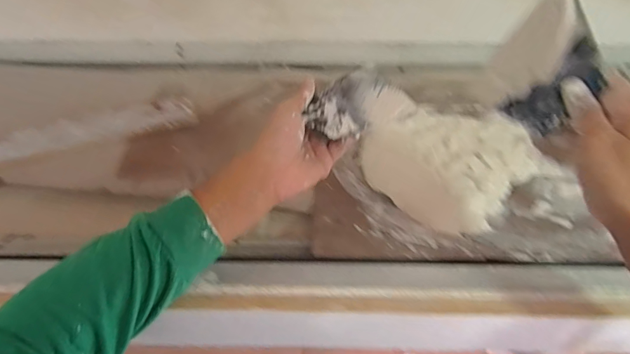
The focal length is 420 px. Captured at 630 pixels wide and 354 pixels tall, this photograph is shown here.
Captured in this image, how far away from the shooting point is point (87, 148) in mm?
579

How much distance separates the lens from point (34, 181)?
565 mm

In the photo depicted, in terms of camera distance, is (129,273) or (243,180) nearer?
(129,273)

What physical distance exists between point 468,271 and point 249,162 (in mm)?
246

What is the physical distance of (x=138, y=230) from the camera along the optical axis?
35.4 centimetres

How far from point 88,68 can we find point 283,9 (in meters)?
0.39

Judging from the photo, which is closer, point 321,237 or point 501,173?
point 321,237

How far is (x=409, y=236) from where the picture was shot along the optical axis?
486mm

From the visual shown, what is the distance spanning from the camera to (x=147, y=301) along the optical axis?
0.36m

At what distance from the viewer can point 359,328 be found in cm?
41.1

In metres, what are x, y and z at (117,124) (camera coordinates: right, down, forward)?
(-0.277, -0.074, 0.592)

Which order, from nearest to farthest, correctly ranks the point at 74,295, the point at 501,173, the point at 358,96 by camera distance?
the point at 74,295, the point at 358,96, the point at 501,173

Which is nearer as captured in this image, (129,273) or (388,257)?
(129,273)

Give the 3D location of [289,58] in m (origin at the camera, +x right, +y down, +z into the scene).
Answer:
(-0.047, -0.214, 0.764)

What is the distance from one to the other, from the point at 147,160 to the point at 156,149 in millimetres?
20

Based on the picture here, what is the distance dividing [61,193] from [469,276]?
1.694 ft

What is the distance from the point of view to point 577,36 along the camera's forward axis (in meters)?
0.36

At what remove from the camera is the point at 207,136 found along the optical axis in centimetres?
62.0

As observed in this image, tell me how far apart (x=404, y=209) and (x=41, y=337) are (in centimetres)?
39.3

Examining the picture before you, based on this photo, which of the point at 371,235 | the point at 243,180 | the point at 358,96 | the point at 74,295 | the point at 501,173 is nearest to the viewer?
the point at 74,295

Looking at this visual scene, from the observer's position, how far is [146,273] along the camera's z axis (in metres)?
0.35

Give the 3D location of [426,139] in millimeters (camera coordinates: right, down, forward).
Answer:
(162, -55, 616)

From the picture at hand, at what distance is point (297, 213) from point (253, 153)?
0.17 metres
